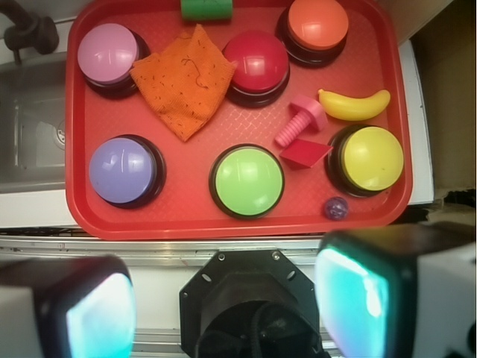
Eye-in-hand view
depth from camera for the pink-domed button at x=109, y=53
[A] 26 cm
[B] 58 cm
[A] 26 cm
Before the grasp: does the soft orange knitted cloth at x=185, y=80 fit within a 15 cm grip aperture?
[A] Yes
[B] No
[A] Yes
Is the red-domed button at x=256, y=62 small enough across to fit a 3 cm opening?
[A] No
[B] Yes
[A] No
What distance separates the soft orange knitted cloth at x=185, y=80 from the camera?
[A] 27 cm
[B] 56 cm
[A] 27 cm
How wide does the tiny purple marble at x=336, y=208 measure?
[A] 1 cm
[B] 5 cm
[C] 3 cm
[C] 3 cm
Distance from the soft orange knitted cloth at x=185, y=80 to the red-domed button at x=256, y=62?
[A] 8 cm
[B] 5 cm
[A] 8 cm
